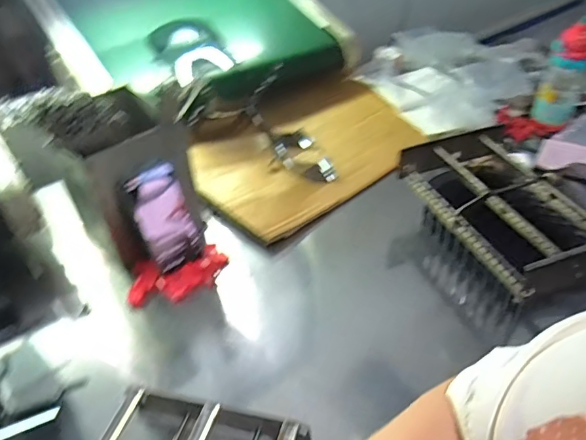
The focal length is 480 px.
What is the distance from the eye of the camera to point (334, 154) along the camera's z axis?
37.97 inches

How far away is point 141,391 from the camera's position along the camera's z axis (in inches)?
20.17

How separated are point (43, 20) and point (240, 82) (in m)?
0.44

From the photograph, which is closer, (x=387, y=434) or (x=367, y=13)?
(x=387, y=434)

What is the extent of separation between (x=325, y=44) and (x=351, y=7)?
54.1 centimetres

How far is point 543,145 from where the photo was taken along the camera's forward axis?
3.260 ft

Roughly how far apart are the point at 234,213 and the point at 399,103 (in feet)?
1.69

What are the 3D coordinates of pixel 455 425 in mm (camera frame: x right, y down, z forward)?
(114, 145, 321)

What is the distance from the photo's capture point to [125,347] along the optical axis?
931mm

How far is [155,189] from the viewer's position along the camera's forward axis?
2.271ft

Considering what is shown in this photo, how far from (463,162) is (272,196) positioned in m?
0.34

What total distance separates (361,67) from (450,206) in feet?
1.97

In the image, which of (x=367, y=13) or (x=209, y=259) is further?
(x=367, y=13)

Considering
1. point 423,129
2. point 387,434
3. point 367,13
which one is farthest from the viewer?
point 367,13

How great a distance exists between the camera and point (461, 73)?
1126 millimetres

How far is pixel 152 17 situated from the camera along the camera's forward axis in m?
1.26

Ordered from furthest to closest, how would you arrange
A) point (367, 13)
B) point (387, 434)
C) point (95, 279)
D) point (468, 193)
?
point (367, 13) > point (95, 279) > point (468, 193) > point (387, 434)

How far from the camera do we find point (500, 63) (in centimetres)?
115.3

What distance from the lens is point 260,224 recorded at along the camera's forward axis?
807 mm

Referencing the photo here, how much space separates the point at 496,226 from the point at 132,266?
55.2 centimetres

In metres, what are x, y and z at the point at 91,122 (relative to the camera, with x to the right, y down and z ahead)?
(-0.229, -0.110, 0.576)

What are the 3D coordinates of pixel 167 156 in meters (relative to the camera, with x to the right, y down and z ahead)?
(-0.203, -0.102, 0.810)

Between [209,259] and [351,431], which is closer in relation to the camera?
[209,259]
